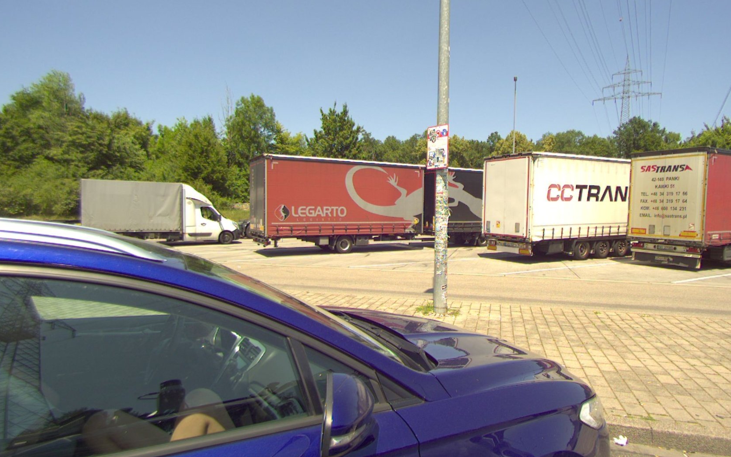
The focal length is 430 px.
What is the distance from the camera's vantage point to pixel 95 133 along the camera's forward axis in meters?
36.7

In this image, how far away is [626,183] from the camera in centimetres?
1556

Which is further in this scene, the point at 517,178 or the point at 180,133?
the point at 180,133

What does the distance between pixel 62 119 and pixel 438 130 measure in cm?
4744

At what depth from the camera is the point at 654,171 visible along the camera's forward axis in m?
15.0

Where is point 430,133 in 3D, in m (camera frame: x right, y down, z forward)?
(0.99, -1.38, 6.51)

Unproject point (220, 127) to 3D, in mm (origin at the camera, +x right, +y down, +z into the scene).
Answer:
(-15176, -10199, 46130)

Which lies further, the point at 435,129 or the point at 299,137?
the point at 299,137

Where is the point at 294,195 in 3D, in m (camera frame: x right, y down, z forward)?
(-2.92, -1.33, 18.04)

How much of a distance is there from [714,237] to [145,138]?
157 feet

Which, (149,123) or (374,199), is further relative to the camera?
(149,123)

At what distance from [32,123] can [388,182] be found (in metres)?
37.6

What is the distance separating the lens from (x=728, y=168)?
1453cm

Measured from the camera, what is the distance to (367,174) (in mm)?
19598

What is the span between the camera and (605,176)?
57.6ft

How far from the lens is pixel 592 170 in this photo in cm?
1723

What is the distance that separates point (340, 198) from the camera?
19009 mm

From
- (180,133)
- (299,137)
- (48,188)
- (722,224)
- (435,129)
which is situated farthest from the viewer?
(299,137)

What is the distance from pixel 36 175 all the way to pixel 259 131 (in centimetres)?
1811

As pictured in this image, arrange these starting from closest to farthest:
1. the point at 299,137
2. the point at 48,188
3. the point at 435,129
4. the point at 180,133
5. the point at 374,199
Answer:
the point at 435,129, the point at 374,199, the point at 48,188, the point at 180,133, the point at 299,137

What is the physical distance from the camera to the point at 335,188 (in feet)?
62.0

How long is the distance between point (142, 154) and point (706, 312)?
47.6 meters

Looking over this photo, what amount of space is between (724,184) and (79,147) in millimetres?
42585
